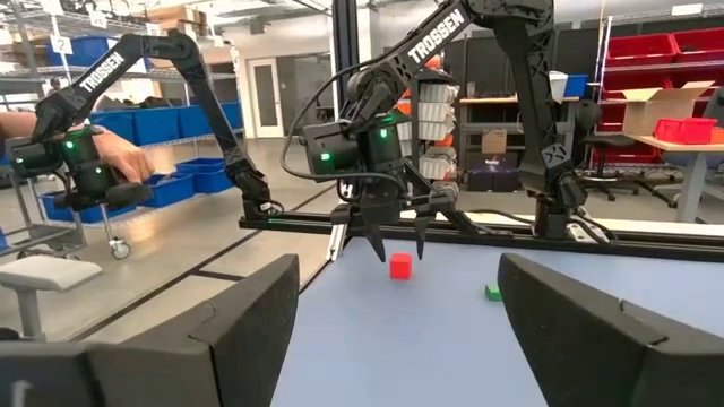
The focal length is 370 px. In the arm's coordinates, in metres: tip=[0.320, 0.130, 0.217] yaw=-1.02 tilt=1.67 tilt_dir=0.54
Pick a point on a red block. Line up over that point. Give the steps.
Red block: pixel (401, 261)
Where the gripper would land: below the picture
Gap right in the picture ≈ 0.027 m
Gap up in the picture ≈ 0.398 m
Picture right, in the arm's axes = (cos(yaw), sin(yaw)) = (cos(-1.02), sin(-1.02)) = (0.523, -0.852)
Picture up, in the arm's axes = (-sin(yaw), cos(yaw)) = (0.852, 0.523)
Move = gap right × picture right + gap up × picture up = 0.027 × (0.523, -0.852) + 0.398 × (0.852, 0.523) = (0.353, 0.185) m
Goal = tip + move = (0.320, 0.130) + (0.353, 0.185) = (0.673, 0.315) m
Distance to move = √(0.353² + 0.185²) = 0.399 m
Already lined up (within 0.02 m)? 0.399 ≥ 0.02, so no
